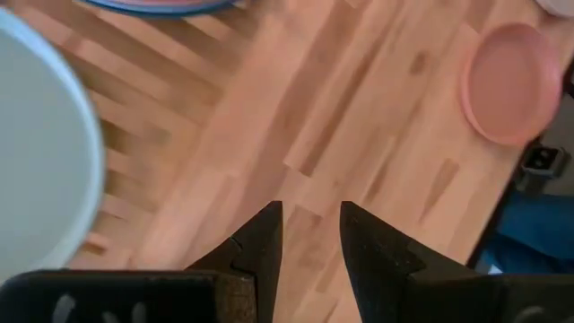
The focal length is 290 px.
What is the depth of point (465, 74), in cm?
43.9
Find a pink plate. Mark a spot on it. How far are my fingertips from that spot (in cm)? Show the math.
Where the fingertips would meet: pixel (315, 215), depth ≈ 11.0 cm
Pink plate: pixel (511, 88), depth ≈ 47.1 cm
Forward = object depth − fingertip depth = 47.1 − 11.0 = 36.1 cm
Right of the fingertips ≈ 35.5 cm
Down from the fingertips ≈ -14.3 cm
Straight-line distance = √(forward² + right² + down²) = √(36.1² + 35.5² + (-14.3)²) = 52.6 cm
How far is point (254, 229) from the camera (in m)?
0.079
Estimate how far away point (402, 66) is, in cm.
41.8
